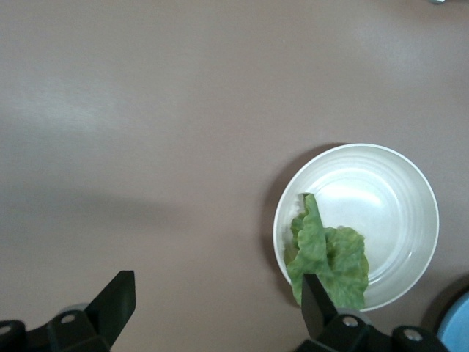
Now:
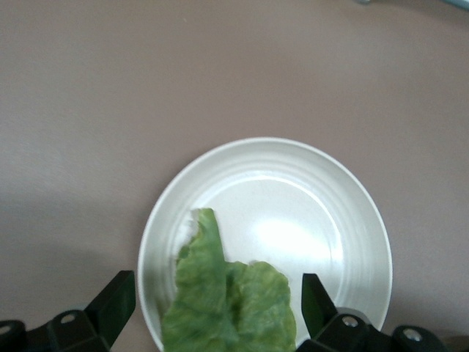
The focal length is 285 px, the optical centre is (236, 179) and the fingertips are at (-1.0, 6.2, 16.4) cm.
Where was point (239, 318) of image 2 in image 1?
[333, 262]
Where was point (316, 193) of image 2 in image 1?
[385, 176]
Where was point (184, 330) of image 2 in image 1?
[300, 270]
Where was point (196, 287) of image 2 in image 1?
[309, 246]
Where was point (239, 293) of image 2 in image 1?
[332, 247]
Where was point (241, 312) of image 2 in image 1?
[334, 259]
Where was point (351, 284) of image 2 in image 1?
[406, 238]
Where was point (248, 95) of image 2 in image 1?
[336, 103]
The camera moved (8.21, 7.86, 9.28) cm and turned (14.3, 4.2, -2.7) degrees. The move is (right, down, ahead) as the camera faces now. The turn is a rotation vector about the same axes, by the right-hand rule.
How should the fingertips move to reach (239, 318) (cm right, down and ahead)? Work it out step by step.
In image 1: (333, 262)
Lens distortion: small
Corrected for the turn = (333, 262) rotated by (-14.3, -4.2, 2.7) degrees = (314, 349)
Parallax in x = 314 - 239 = 75 px
Pixels from centre = 314 - 236 = 78 px
Depth = (focal length · move right - pixels from centre · move ahead) / parallax = (285 · 8.21 - 78 · 9.28) / 75 = (2339.85 - 723.84) / 75 = 1616.01 / 75 = 21.5 cm
Right of the camera ≈ 0.2 cm
Down from the camera ≈ 10.7 cm
Offset = (right, down, depth) - fingertips = (0.2, 10.7, 21.5) - (-1.0, 6.2, 16.4) = (1.2, 4.5, 5.1) cm
Between the fingers? no
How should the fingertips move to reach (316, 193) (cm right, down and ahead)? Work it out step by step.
In image 1: (385, 176)
Lens distortion: small
Corrected for the turn = (385, 176) rotated by (-14.3, -4.2, 2.7) degrees = (362, 254)
Parallax in y = 254 - 193 = 61 px
Pixels from centre = 254 - 179 = 75 px
Depth = (focal length · move down - pixels from centre · move ahead) / parallax = (285 · 7.86 - 75 · 9.28) / 61 = (2240.1 - 696) / 61 = 1544.1 / 61 = 25.3 cm
Right of the camera = (x - centre x) · depth / focal length = (316 - 236) · 25.3 / 285 = 7.1 cm
Down from the camera = (y - centre y) · depth / focal length = (193 - 179) · 25.3 / 285 = 1.2 cm
Offset = (right, down, depth) - fingertips = (7.1, 1.2, 25.3) - (-1.0, 6.2, 16.4) = (8.1, -5.0, 8.9) cm
Between the fingers? no
